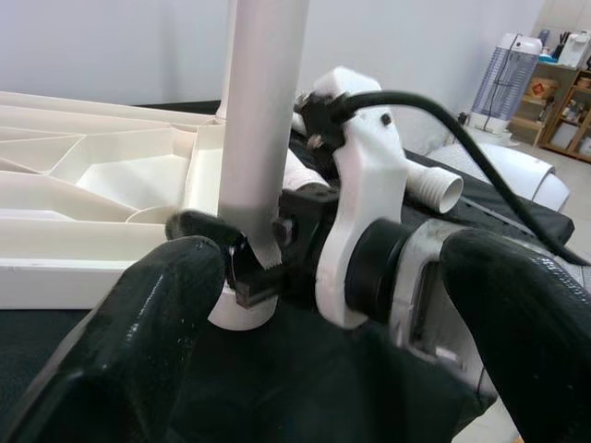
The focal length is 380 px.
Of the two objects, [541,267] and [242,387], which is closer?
[541,267]

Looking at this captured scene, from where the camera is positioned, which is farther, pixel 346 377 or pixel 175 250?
pixel 346 377

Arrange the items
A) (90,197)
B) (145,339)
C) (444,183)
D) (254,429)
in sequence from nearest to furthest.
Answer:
(145,339) < (254,429) < (90,197) < (444,183)

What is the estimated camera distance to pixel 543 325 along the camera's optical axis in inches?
2.52

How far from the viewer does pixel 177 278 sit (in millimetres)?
74

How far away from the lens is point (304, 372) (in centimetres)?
21.5

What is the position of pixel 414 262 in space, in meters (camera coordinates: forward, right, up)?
(0.139, 0.042, -0.016)

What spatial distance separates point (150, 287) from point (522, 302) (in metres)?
0.07

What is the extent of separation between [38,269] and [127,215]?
0.08 metres

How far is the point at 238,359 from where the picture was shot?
21.5 cm

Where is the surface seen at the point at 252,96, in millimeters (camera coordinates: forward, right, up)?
(170, -22, 56)

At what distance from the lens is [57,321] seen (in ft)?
0.68

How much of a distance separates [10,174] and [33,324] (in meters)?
0.17

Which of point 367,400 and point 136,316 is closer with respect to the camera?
point 136,316

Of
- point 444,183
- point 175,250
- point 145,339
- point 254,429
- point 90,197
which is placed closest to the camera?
point 145,339

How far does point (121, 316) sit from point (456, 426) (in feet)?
0.68

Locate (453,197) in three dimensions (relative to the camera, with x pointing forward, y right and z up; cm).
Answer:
(42.9, 17.5, 2.5)

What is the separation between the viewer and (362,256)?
0.15 metres

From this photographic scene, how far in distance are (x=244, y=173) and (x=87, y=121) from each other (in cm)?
34.2

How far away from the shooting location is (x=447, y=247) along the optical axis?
0.09m

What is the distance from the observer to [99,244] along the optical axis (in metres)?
0.25

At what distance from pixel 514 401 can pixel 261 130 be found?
14.3cm

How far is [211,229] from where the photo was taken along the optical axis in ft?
0.58
